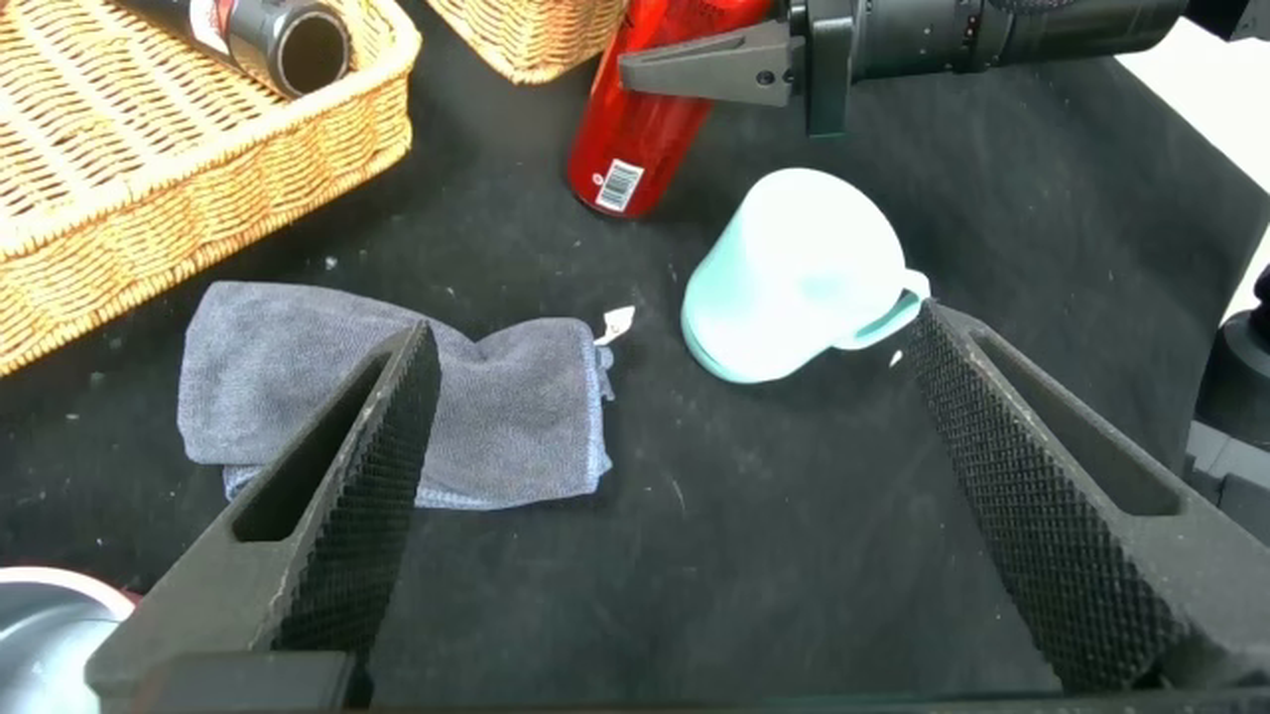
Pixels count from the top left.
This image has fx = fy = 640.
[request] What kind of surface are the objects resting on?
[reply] They are resting on a dark, black surface with some light specks and marks on it.
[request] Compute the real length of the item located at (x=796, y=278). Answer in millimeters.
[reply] roughly 112 mm
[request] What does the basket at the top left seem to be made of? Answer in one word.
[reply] Wicker
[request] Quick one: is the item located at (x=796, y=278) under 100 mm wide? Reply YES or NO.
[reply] YES
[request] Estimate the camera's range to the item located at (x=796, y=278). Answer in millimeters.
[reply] roughly 276 mm
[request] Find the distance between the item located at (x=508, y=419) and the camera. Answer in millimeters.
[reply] roughly 253 mm
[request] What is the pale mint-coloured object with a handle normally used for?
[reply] It is normally used for holding drinks.
